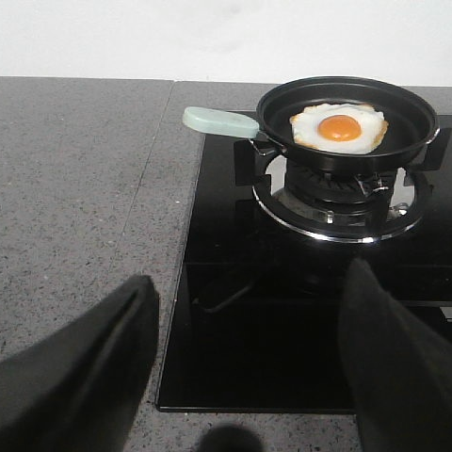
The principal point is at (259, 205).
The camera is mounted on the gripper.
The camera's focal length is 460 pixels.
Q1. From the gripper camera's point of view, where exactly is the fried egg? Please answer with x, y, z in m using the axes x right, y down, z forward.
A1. [0.067, -0.071, 0.426]

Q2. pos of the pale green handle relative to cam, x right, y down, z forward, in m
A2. [-0.037, -0.064, 0.358]

